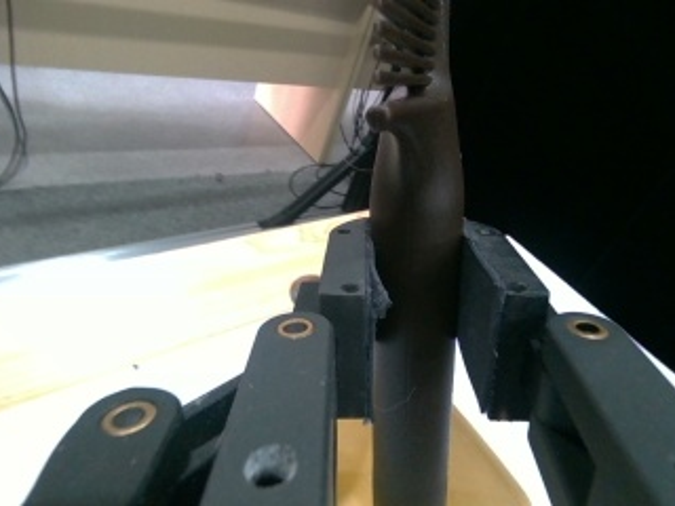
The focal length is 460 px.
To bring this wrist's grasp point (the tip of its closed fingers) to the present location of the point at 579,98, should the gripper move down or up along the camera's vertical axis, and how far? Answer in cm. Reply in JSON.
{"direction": "up", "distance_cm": 35.9}

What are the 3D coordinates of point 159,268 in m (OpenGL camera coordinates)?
(-0.133, -0.012, -0.353)

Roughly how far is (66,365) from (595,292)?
109.4cm

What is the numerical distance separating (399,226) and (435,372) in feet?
0.109

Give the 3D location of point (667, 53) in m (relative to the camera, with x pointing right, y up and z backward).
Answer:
(0.663, 0.401, -0.873)

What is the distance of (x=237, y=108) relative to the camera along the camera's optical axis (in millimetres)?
2146

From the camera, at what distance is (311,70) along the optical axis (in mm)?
1679

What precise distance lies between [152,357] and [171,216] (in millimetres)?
1270

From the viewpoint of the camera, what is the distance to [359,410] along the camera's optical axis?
0.277ft

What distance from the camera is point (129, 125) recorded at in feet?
5.822

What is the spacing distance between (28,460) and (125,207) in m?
1.330

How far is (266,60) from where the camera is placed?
1559 mm

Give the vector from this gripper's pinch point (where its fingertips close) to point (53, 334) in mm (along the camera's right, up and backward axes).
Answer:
(-189, -47, -177)

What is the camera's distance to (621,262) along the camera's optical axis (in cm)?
99.4

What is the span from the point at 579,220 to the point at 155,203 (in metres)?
1.229

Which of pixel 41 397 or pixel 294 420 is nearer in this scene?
pixel 294 420

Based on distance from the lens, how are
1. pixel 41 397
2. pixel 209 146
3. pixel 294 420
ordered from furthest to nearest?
pixel 209 146 → pixel 41 397 → pixel 294 420

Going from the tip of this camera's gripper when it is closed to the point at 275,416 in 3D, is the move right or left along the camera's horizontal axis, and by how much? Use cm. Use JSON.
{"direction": "left", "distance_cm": 2.4}

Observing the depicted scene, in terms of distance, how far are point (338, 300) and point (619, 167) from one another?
110.4cm

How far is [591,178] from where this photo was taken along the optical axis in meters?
1.020

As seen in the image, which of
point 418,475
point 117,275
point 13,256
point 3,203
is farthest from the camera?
point 3,203

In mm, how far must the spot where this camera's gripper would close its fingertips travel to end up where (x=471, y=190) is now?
1244

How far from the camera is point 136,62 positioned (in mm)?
1345

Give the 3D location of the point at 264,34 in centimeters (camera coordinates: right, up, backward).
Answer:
(-23.2, 70.6, -149.2)

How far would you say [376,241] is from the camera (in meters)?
0.098

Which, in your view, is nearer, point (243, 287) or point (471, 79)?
point (243, 287)

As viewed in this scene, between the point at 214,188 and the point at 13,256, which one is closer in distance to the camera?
the point at 13,256
